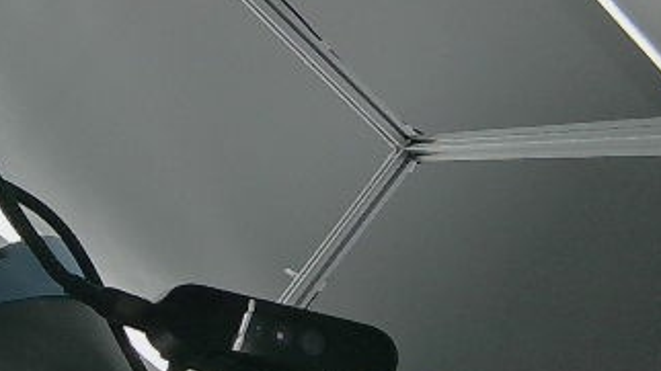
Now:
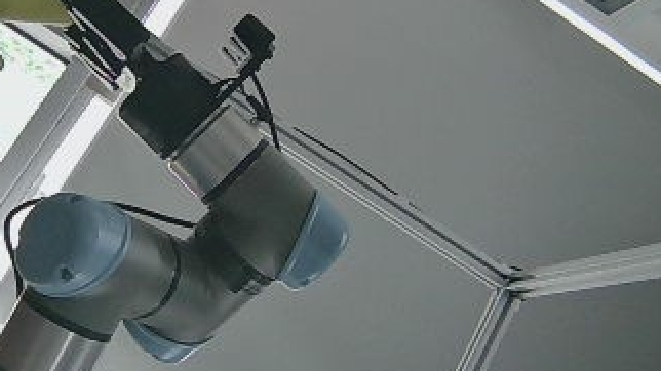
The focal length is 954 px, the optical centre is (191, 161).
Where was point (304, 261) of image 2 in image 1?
moved
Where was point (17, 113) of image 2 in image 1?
out of view
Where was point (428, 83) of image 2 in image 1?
out of view
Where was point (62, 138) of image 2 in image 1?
out of view
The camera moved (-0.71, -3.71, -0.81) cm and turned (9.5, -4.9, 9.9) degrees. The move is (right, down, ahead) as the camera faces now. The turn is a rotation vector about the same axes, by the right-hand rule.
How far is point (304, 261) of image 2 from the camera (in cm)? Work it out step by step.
In image 1: it moved, so can't triangulate
Estimated depth ≈ 74.4 cm
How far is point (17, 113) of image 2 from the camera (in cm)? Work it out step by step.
In image 1: out of view, so can't triangulate
Estimated depth ≈ 278.0 cm
